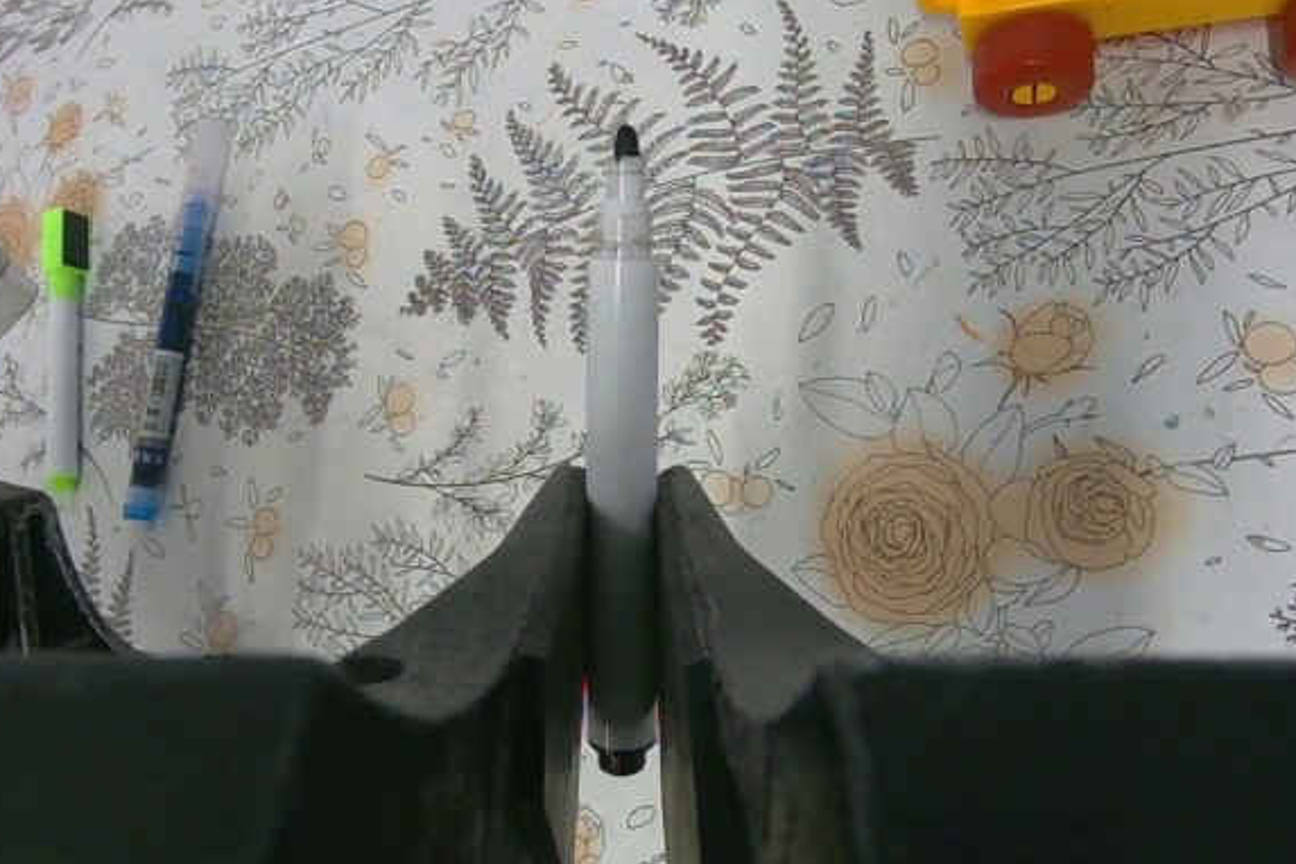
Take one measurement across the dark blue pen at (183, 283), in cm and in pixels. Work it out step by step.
Real size ~ 14.3 cm
Opposite edges: (141, 522), (212, 121)
Size in the image = sqrt((212 - 141)**2 + (522 - 121)**2) = 407 px
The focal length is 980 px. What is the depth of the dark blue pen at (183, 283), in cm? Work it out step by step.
Depth = focal length * real size / size in the image = 980 * 14.3 / 407 = 34.4 cm
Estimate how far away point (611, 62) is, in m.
0.29
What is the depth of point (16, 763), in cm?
3.3
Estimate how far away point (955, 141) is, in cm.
24.8
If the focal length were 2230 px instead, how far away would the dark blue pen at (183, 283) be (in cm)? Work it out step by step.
Depth = focal length * real size / size in the image = 2230 * 14.3 / 407 = 78.4 cm
